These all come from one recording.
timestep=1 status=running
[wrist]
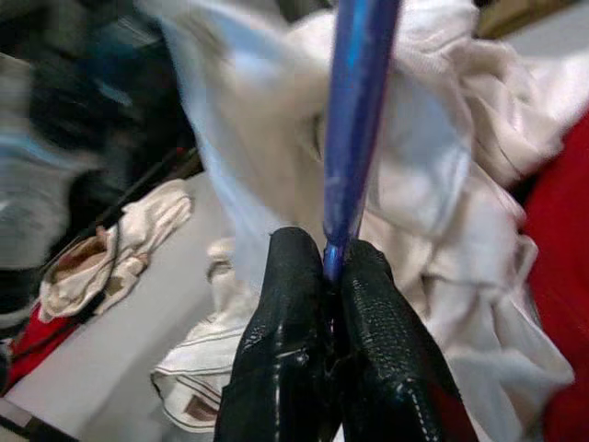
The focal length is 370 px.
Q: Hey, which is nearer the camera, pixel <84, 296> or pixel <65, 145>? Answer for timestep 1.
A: pixel <65, 145>
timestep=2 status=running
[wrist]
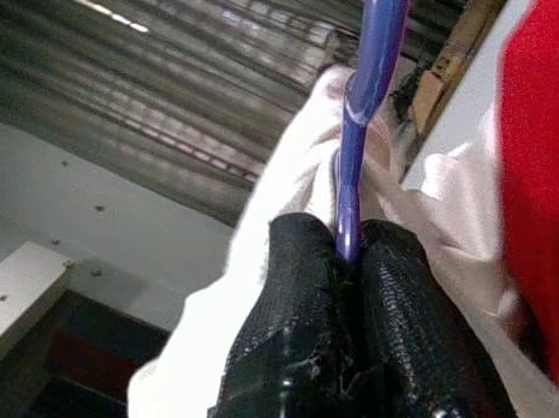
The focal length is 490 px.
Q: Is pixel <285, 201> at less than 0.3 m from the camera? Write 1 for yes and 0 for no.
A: 1
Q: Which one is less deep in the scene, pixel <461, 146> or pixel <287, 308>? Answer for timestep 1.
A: pixel <287, 308>
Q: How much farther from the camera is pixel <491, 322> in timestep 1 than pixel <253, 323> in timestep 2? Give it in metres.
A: 0.167 m
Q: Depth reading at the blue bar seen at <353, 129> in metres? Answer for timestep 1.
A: roughly 0.060 m
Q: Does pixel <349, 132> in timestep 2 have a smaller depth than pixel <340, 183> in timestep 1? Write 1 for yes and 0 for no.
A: 0
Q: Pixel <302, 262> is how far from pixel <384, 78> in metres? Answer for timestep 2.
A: roughly 0.031 m
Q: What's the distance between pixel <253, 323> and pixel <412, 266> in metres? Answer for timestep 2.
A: roughly 0.028 m
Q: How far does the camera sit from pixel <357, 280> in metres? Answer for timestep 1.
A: roughly 0.073 m
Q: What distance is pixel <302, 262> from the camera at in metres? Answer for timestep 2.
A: roughly 0.075 m
